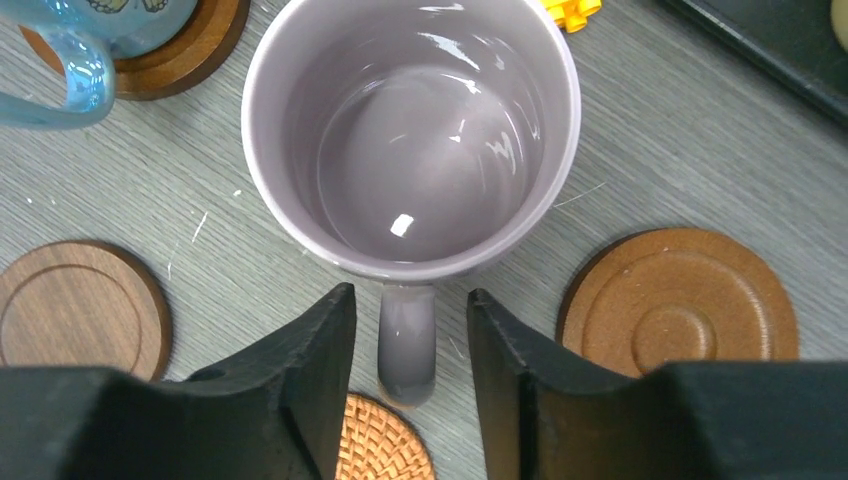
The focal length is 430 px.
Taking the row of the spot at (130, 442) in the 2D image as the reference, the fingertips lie above it.
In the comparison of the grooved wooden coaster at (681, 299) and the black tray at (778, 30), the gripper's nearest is the grooved wooden coaster.
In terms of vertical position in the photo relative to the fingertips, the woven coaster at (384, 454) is further down.
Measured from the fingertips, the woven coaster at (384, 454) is 10 cm away.
